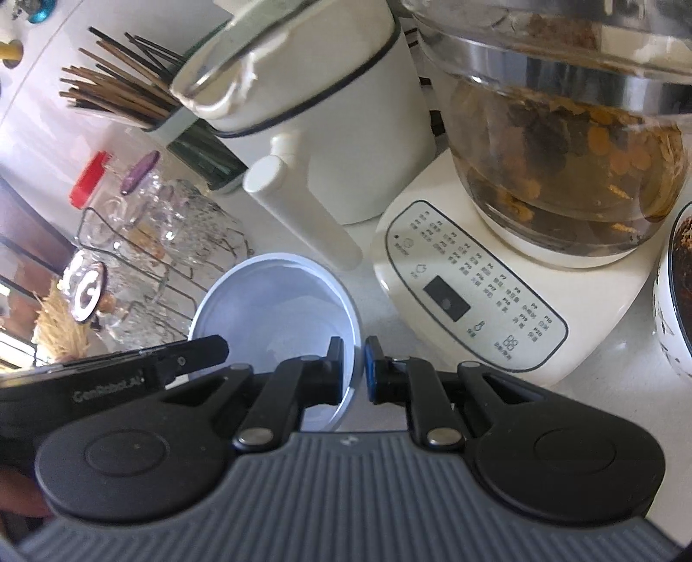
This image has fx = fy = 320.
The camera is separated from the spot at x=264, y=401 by 68 mm.
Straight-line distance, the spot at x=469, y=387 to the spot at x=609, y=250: 121 mm.
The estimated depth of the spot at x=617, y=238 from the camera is 120 mm.
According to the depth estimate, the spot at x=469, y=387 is 77 mm from the camera.
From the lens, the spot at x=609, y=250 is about 126 mm away.
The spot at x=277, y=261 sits 171 mm from the camera.
